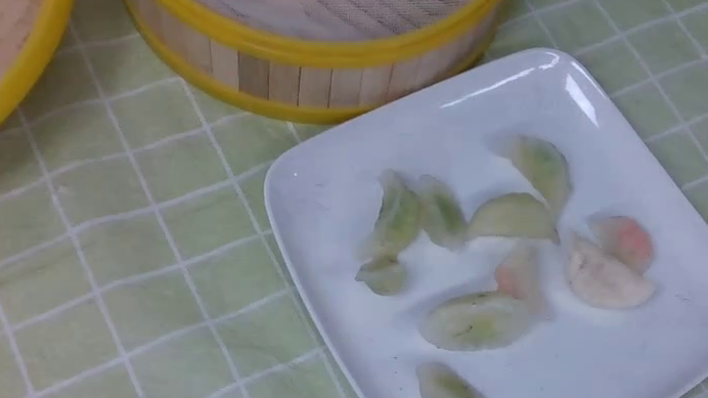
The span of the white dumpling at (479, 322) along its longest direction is 65 mm.
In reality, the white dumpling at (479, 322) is 32 mm wide.
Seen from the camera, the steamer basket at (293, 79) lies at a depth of 535 mm.
